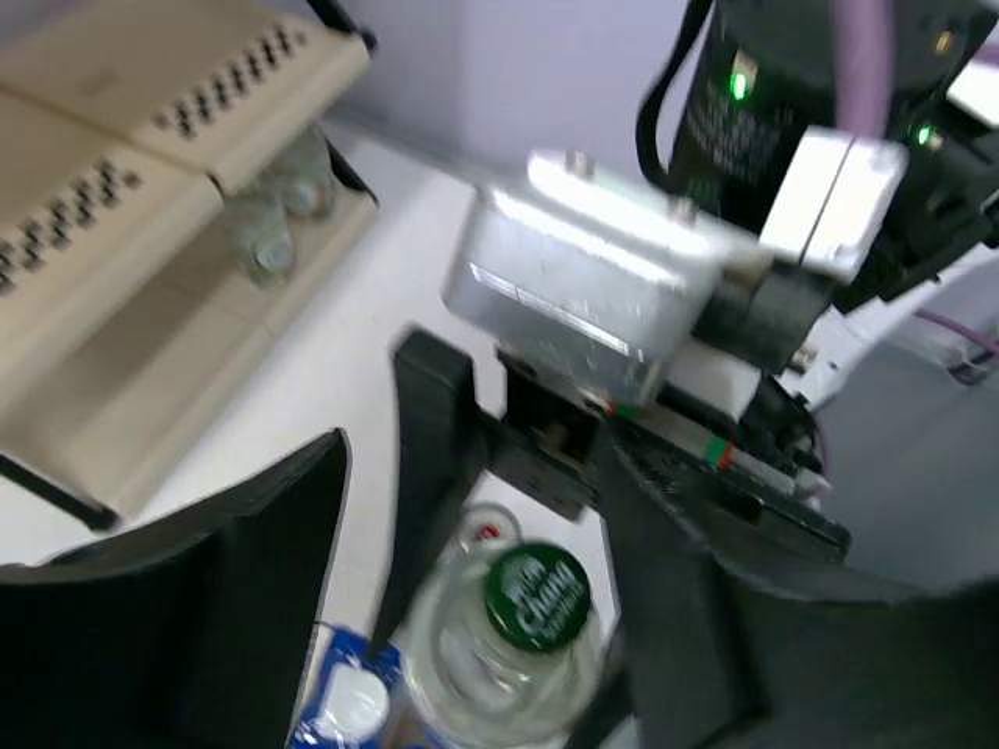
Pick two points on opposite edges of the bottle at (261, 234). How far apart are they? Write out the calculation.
Actual span ≈ 5.5 cm
Endpoints: (234, 244), (285, 226)
Apparent span = sqrt((285 - 234)^2 + (244 - 226)^2) = 54 px
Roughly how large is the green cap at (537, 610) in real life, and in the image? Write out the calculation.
Actual span ≈ 2.5 cm
Endpoints: (537, 543), (537, 653)
Apparent span = 653 - 543 = 110 px
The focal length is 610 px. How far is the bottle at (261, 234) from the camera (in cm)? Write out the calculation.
Depth = focal length * actual span / apparent span = 610 * 5.5 / 54 = 62.1 cm
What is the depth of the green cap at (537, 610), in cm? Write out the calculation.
Depth = focal length * actual span / apparent span = 610 * 2.5 / 110 = 13.9 cm
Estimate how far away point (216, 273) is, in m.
0.687
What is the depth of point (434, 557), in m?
0.201
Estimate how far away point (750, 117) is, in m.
0.144
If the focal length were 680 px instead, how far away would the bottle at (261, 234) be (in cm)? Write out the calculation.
Depth = focal length * actual span / apparent span = 680 * 5.5 / 54 = 69.3 cm
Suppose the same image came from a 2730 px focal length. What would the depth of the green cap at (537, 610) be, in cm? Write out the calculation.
Depth = focal length * actual span / apparent span = 2730 * 2.5 / 110 = 62.0 cm
